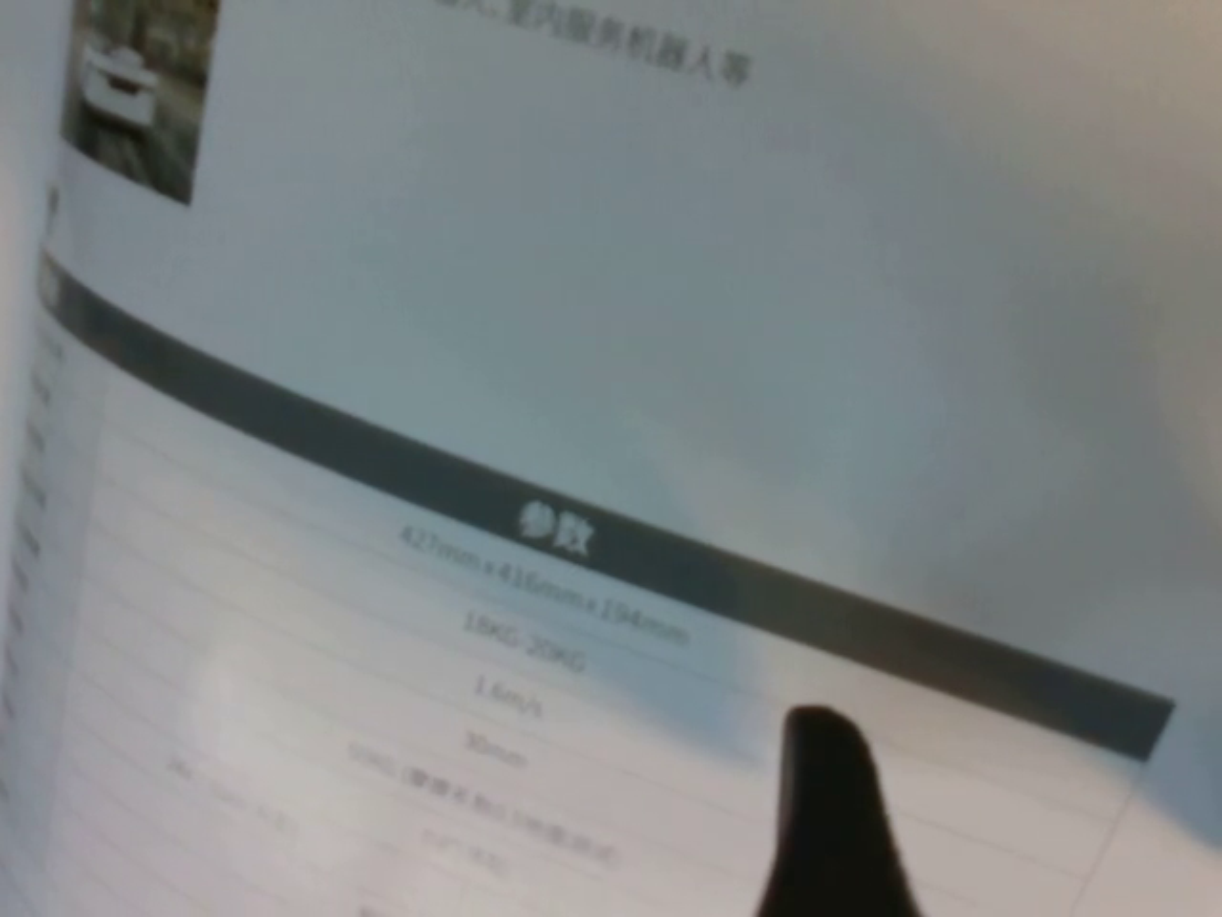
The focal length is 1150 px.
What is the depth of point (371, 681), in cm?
15.4
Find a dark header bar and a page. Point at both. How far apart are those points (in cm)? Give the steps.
Dark header bar: at (1110, 715), depth: about 12.7 cm
Page: at (461, 467), depth: about 14.2 cm
Offset in the image plane: about 7.7 cm
Depth offset = 14.2 - 12.7 = 1.5 cm
Straight-line distance = sqrt(offset in the image plane^2 + depth offset^2) = sqrt(7.7^2 + 1.5^2) = 7.8 cm
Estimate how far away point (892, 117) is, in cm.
11.9
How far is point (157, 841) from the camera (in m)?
0.177
